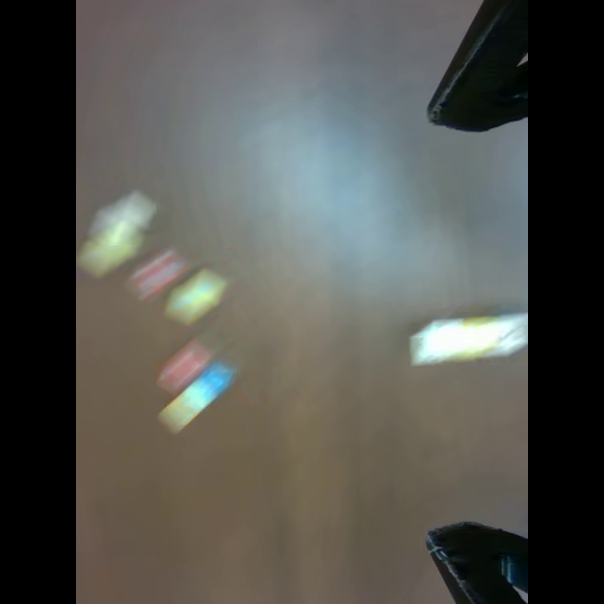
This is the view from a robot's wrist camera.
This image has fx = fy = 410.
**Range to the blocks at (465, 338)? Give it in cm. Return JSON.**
{"answer_cm": 38.1}

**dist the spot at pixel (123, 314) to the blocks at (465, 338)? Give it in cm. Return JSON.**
{"answer_cm": 37.5}

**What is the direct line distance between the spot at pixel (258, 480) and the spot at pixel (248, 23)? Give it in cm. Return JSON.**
{"answer_cm": 48.8}

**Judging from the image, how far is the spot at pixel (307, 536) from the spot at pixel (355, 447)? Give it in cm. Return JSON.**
{"answer_cm": 15.5}

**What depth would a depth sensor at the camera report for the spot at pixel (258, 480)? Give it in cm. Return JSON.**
{"answer_cm": 50.2}

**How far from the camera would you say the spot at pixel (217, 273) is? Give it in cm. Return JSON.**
{"answer_cm": 44.0}

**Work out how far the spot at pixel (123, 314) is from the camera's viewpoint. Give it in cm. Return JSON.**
{"answer_cm": 47.4}

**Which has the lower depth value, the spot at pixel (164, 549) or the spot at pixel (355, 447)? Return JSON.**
{"answer": "spot at pixel (355, 447)"}

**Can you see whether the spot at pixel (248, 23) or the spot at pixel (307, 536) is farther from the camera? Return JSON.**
{"answer": "spot at pixel (307, 536)"}

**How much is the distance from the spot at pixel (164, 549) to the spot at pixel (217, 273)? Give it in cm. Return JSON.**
{"answer_cm": 42.2}

